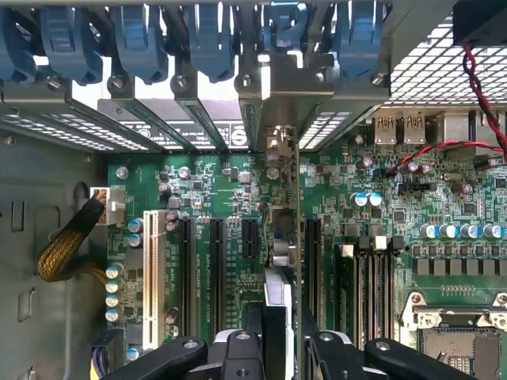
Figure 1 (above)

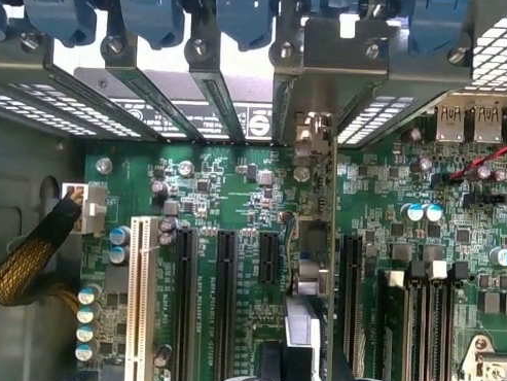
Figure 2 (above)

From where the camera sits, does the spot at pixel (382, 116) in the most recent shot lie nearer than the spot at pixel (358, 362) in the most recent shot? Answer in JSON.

{"result": true}

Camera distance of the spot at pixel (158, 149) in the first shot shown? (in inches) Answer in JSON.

{"result_in": 7.8}

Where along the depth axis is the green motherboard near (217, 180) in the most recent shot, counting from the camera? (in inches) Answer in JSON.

{"result_in": 8.2}

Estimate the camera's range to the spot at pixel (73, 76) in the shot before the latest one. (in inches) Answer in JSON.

{"result_in": 3.6}

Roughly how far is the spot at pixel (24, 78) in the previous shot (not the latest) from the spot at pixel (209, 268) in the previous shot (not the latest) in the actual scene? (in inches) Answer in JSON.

{"result_in": 5.7}

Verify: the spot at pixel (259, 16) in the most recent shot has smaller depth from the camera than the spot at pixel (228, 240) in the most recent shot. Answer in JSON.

{"result": true}

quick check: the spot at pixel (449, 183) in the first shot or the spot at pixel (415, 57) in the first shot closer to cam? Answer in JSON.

{"result": "spot at pixel (415, 57) in the first shot"}

